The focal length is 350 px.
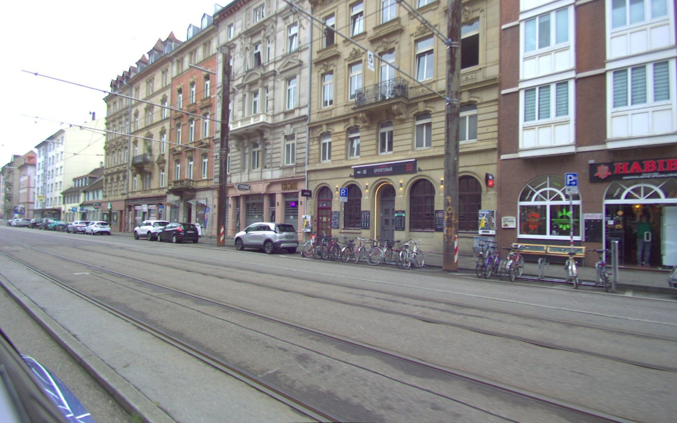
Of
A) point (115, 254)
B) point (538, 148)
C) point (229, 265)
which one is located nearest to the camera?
point (229, 265)

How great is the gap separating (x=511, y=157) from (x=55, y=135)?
84234 millimetres

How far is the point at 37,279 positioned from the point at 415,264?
11.1 meters

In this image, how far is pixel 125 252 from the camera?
15.8 meters

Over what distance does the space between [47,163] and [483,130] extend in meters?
91.0

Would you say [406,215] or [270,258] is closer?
[270,258]

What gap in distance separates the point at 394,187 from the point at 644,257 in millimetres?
10532

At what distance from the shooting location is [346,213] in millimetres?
21128

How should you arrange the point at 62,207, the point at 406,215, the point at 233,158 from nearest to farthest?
the point at 406,215
the point at 233,158
the point at 62,207

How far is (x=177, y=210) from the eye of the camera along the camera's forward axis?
119 ft

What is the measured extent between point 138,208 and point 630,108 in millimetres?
44027

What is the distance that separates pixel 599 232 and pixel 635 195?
1.83 m

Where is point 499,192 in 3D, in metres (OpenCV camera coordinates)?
(7.04, -0.74, 14.93)

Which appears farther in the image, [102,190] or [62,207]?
[62,207]

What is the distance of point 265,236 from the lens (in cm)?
1785

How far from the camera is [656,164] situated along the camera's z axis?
11.7 m

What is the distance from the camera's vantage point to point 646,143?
38.1ft

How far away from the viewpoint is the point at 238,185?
25580mm

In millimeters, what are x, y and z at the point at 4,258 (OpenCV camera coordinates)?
(-12094, 1731, 12939)

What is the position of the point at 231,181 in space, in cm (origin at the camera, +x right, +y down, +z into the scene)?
(-831, -231, 2866)

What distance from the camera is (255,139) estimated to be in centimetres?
2656

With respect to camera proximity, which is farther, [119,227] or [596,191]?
[119,227]

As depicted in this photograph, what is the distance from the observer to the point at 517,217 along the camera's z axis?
47.3ft
